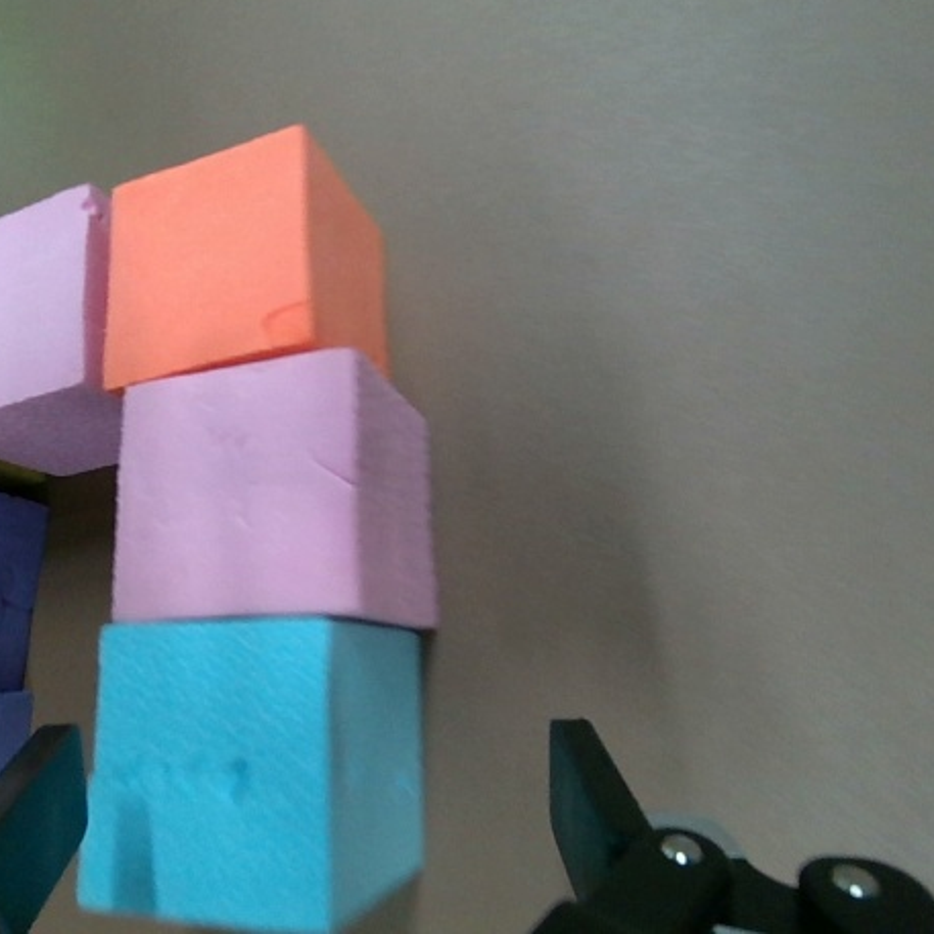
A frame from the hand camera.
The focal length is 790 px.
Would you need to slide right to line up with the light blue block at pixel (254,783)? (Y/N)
N
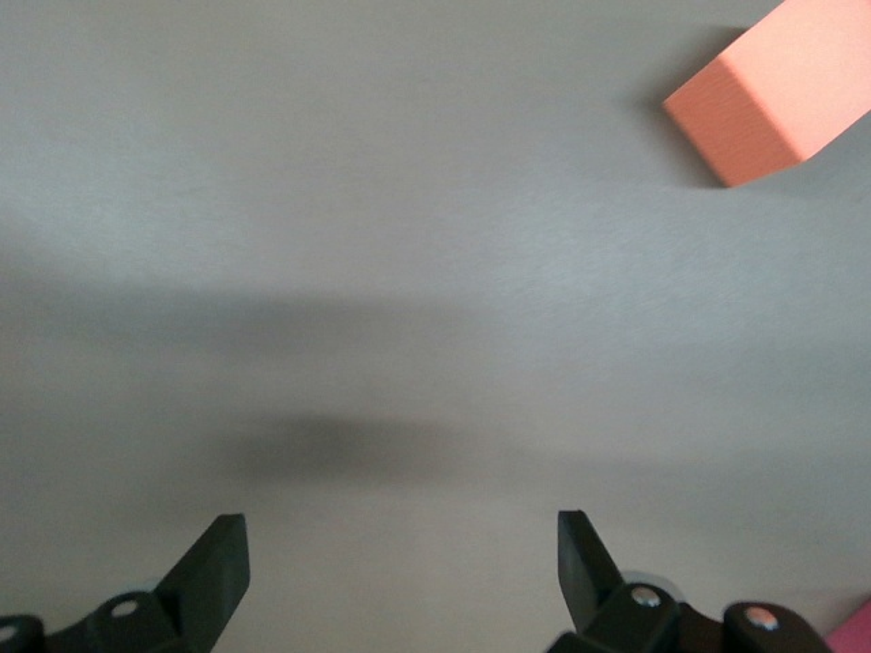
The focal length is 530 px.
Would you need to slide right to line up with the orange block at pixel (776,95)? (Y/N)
Y
